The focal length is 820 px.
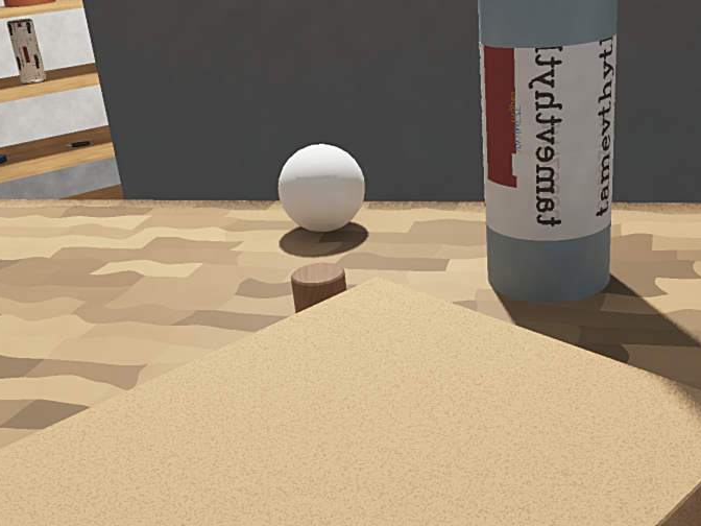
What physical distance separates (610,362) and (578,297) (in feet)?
0.443

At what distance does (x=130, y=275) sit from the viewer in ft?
1.955

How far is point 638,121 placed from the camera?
845mm

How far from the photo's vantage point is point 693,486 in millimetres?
279

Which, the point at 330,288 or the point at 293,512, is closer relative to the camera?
the point at 293,512

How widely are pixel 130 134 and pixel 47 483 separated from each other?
769mm

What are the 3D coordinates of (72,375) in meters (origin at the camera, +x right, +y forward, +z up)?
(-0.157, 0.464, -0.063)

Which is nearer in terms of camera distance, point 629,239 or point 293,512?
point 293,512

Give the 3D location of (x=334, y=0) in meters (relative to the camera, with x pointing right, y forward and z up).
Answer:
(-0.017, 0.888, 0.284)

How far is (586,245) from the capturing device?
0.478 meters

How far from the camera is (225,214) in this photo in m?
0.704

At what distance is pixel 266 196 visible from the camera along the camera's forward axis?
100.7 centimetres

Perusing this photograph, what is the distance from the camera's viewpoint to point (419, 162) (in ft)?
3.057

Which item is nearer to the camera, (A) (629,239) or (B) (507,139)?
(B) (507,139)

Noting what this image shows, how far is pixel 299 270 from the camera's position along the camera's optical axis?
50.5 centimetres

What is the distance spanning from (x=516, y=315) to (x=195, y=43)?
0.621 metres

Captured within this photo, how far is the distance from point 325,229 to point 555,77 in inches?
9.33
